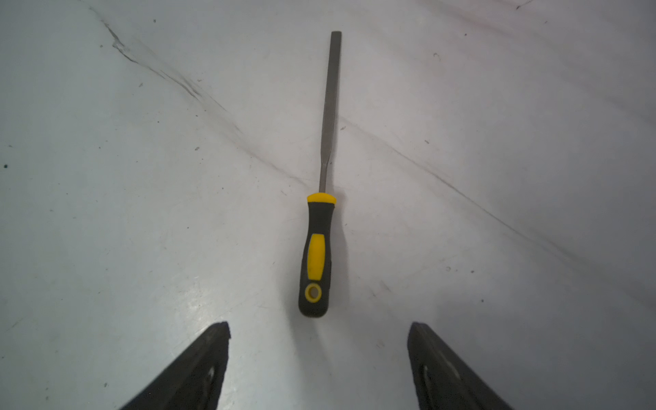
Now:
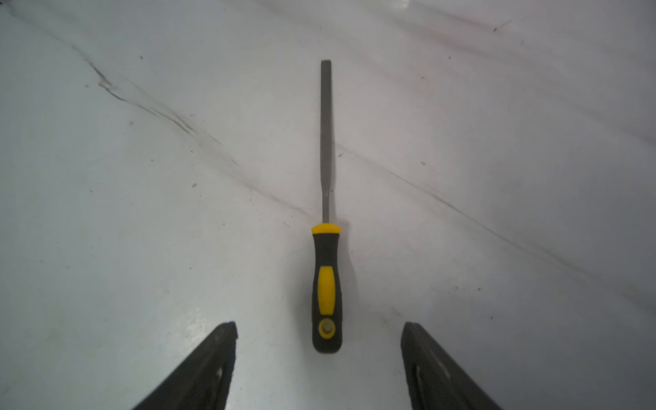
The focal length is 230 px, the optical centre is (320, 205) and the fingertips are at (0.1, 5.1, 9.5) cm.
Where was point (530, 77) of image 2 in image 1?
[550, 58]
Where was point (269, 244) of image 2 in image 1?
[265, 211]
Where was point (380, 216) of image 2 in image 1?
[377, 191]
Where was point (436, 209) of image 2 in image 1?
[436, 188]
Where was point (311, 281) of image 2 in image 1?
[302, 247]
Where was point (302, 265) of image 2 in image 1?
[295, 233]
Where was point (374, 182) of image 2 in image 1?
[374, 157]
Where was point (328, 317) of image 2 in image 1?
[316, 282]
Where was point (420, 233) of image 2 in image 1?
[417, 211]
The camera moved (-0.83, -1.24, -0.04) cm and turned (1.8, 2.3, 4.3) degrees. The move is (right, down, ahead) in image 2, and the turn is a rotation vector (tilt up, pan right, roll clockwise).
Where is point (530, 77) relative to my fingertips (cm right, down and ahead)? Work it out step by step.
In image 1: (550, 58)
Lens distortion: small
With the camera's turn undone = (550, 58) rotated by (-1.8, -2.3, -4.3) degrees = (517, 58)
Shift in y = 58 − 77 = -19 px
Pixels from centre = 58 − 205 = -147 px
Depth = (focal length × move down − pixels from centre × move ahead) / shift = (230 × (-1.24) − (-147) × (-0.04)) / (-19) = (-285.2 − 5.88) / (-19) = -291.08 / (-19) = 15.3 cm
Right of the camera ≈ 14.1 cm
Down from the camera ≈ -8.0 cm
Offset = (right, down, depth) − fingertips = (14.1, -8.0, 15.3) − (0.1, 5.1, 9.5) = (14.0, -13.1, 5.8) cm
Between the fingers? no
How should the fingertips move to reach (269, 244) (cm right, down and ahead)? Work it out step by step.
In image 1: (265, 211)
Lens distortion: small
With the camera's turn undone = (265, 211) rotated by (-1.8, -2.3, -4.3) degrees = (256, 223)
Shift in y = 223 − 244 = -21 px
Pixels from centre = 223 − 205 = 18 px
Depth = (focal length × move down − pixels from centre × move ahead) / shift = (230 × (-1.24) − 18 × (-0.04)) / (-21) = (-285.2 − (-0.72)) / (-21) = -284.48 / (-21) = 13.5 cm
Right of the camera = (x − centre x) × depth / focal length = (269 − 320) × 13.5 / 230 = -3.0 cm
Down from the camera = (y − centre y) × depth / focal length = (244 − 205) × 13.5 / 230 = 2.3 cm
Offset = (right, down, depth) − fingertips = (-3.0, 2.3, 13.5) − (0.1, 5.1, 9.5) = (-3.1, -2.8, 4.0) cm
Between the fingers? no
